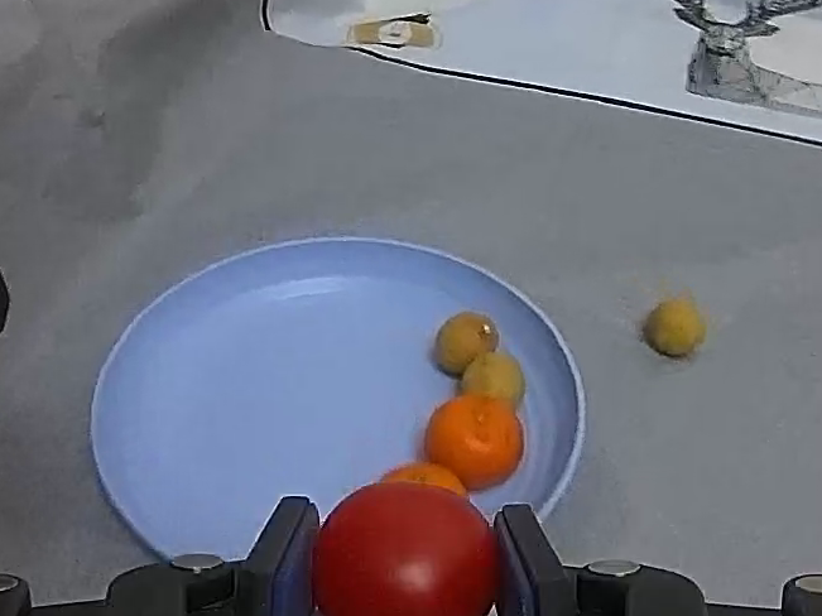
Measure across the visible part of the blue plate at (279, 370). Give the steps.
Physical span ≈ 19.4 cm
Edges: (93, 426), (570, 354)
Apparent span = √((570 − 93)² + (426 − 354)²) = 482 px
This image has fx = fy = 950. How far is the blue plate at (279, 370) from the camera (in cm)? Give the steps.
Depth = focal length × physical span ÷ apparent span = 950 × 19.4 ÷ 482 = 38.2 cm
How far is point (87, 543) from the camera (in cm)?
33.8
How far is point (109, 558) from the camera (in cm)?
33.3
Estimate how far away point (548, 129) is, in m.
0.559
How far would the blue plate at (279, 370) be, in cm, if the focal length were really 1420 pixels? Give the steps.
Depth = focal length × physical span ÷ apparent span = 1420 × 19.4 ÷ 482 = 57.2 cm
